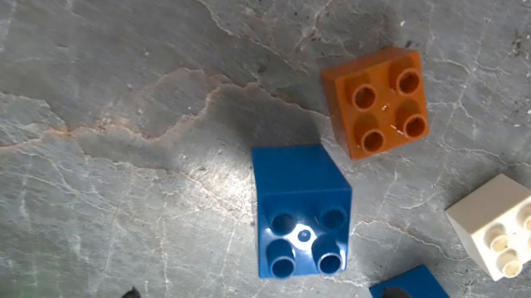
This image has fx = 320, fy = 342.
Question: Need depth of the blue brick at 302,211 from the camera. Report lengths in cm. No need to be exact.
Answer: 10 centimeters

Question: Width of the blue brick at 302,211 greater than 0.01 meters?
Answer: yes

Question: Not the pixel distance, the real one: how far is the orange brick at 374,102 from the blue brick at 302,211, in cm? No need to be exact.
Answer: 4 centimeters

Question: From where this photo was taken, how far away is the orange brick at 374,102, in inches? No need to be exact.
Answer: 4 inches

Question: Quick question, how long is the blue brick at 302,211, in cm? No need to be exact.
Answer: 5 centimeters

